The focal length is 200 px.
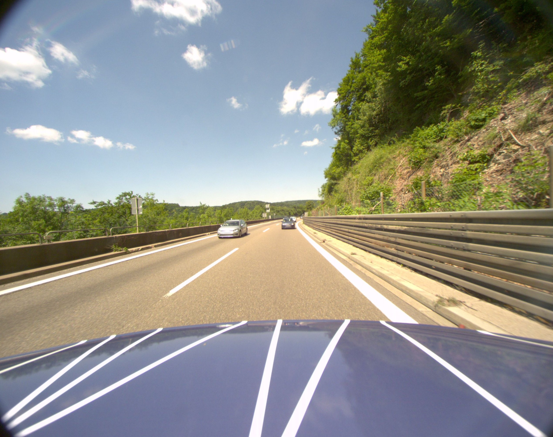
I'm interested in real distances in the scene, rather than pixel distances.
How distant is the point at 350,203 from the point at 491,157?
14793mm

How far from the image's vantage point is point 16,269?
603cm

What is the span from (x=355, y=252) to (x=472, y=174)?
14.5ft

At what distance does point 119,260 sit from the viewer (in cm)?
859

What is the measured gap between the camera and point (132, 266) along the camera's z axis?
770 cm

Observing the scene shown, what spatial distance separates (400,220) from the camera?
5.74 metres

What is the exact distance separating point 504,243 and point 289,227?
23.3 meters

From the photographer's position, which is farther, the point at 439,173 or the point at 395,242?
the point at 439,173

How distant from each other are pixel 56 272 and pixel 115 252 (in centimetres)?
272

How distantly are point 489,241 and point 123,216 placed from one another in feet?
98.9

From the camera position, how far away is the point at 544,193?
156 inches

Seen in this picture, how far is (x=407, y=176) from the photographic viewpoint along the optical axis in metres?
11.3

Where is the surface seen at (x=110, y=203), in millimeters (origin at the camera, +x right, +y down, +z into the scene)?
(-18688, -1635, 22896)

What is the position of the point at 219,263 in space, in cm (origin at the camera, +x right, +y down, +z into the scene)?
(-212, 170, 746)

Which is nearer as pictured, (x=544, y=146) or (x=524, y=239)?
(x=524, y=239)

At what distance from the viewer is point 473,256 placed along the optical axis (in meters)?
3.01

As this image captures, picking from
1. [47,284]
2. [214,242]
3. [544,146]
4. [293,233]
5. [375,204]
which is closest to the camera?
[544,146]

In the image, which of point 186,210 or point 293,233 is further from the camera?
point 186,210

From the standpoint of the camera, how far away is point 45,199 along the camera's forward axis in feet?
62.3

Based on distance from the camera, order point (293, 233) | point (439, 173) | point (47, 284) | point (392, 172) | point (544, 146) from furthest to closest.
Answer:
point (293, 233) > point (392, 172) > point (439, 173) > point (47, 284) > point (544, 146)

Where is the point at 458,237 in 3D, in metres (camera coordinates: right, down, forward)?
(2.98, 0.32, 3.22)

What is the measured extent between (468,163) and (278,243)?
9244 millimetres

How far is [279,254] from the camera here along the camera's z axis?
352 inches
